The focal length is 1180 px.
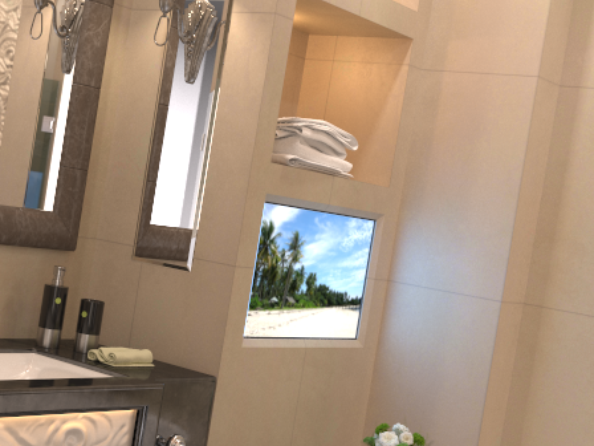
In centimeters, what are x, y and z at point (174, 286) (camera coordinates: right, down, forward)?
(-32, 16, 306)

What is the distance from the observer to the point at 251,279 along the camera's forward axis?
3.01 metres

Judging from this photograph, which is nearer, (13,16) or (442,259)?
(13,16)

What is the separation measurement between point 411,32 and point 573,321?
956 mm

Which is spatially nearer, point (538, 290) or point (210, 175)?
point (210, 175)

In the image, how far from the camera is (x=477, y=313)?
340 centimetres

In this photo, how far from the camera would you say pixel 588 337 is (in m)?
3.37

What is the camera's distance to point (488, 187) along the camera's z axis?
11.2ft

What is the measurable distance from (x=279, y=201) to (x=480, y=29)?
0.86 metres

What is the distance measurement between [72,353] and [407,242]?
44.2 inches

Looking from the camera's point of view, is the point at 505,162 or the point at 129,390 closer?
the point at 129,390

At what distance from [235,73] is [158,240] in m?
0.49

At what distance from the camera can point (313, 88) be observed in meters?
3.69

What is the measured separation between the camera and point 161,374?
282 cm

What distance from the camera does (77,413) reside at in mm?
2520

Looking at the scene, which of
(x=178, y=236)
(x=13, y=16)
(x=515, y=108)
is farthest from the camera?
(x=515, y=108)

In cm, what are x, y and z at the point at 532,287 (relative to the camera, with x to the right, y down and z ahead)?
(68, 19, 348)

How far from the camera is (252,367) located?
10.1 feet

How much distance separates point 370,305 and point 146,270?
746 mm

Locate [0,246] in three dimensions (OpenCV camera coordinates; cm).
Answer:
(-75, 6, 295)

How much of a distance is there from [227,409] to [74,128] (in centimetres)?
83

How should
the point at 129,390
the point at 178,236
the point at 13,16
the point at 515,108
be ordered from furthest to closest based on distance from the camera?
the point at 515,108, the point at 178,236, the point at 13,16, the point at 129,390

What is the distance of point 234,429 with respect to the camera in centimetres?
304
